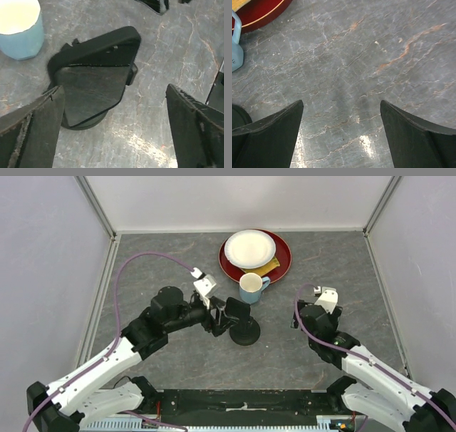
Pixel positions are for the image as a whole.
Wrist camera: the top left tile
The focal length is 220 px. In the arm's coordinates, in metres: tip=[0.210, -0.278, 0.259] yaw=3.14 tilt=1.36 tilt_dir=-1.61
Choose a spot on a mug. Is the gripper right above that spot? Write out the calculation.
Mug: at (14, 23)
Where the gripper would land: (94, 141)
Error right in the image ≈ -0.124 m
Error up in the image ≈ 0.138 m
Image right, in the arm's axes = (cos(yaw), sin(yaw)) = (cos(3.14), sin(3.14)) = (-1.000, 0.002)
Image up, in the arm's axes = (-sin(yaw), cos(yaw)) = (-0.002, -1.000)
Move = error right × image right + error up × image up = -0.124 × (-1.000, 0.002) + 0.138 × (-0.002, -1.000) = (0.124, -0.138) m
Goal = tip + move = (0.210, -0.278) + (0.124, -0.138) = (0.334, -0.416) m
Distance to move = √(0.124² + (-0.138)²) = 0.186 m
Lined up (within 0.02 m)? 0.186 ≥ 0.02, so no
